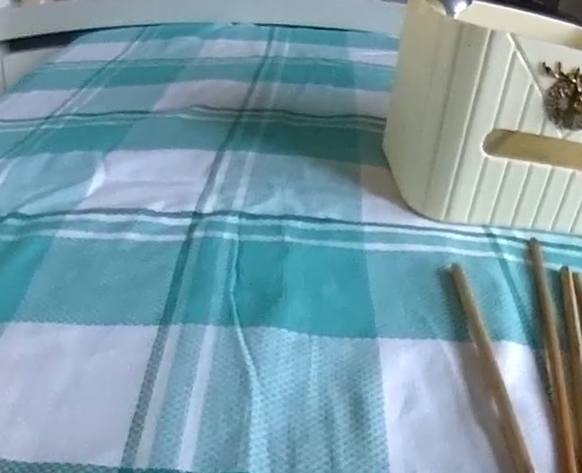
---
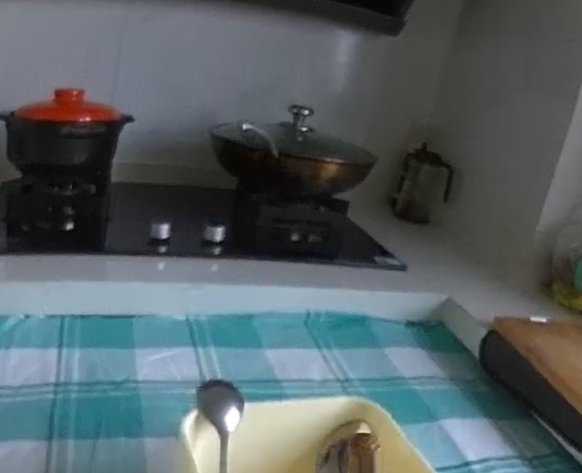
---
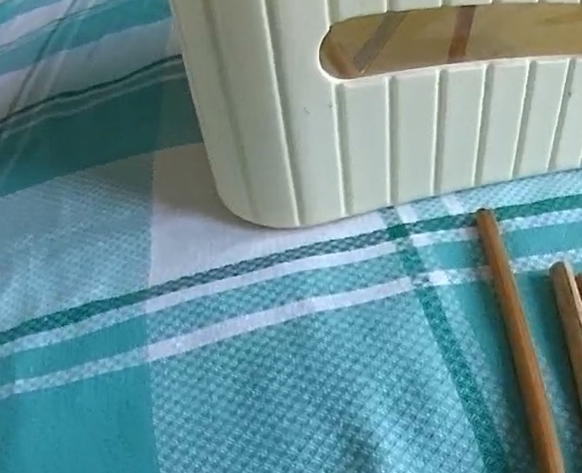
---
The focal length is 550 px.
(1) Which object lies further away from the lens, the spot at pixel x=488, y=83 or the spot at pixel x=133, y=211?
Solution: The spot at pixel x=133, y=211
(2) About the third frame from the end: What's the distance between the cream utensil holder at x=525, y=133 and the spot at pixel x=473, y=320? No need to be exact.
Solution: 122 mm
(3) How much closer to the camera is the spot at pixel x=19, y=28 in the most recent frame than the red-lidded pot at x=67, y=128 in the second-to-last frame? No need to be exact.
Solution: 406 mm
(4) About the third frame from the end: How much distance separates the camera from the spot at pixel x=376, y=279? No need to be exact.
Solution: 276 mm
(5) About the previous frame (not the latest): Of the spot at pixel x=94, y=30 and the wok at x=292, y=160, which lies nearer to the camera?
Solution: The wok at x=292, y=160
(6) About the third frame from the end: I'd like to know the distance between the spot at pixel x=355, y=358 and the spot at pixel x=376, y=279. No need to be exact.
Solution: 58 mm
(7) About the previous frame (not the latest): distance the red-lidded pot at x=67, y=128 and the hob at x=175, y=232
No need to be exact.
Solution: 253 mm
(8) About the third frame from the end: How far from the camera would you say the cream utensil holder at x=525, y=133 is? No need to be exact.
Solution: 296 mm
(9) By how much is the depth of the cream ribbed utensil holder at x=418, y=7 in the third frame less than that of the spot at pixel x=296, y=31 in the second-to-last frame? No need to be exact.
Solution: 1099 mm
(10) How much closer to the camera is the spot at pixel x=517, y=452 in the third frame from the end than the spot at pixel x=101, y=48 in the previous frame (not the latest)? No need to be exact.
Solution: 937 mm
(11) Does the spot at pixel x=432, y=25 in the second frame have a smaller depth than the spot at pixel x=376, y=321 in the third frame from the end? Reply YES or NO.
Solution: NO
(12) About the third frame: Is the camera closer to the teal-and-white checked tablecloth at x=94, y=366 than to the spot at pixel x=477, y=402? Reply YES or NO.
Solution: NO
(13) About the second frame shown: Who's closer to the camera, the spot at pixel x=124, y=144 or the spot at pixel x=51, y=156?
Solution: The spot at pixel x=51, y=156
